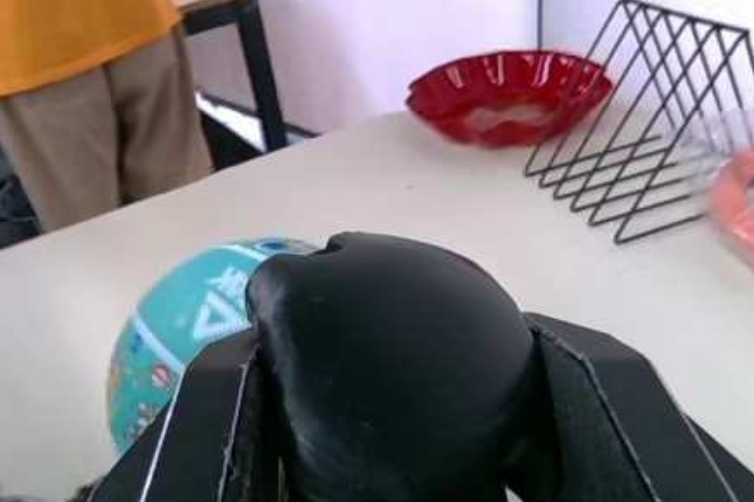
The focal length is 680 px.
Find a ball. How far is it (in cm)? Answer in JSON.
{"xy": [191, 308], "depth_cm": 32.9}
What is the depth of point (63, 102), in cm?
113.1
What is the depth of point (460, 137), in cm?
74.8
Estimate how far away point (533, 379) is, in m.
0.08
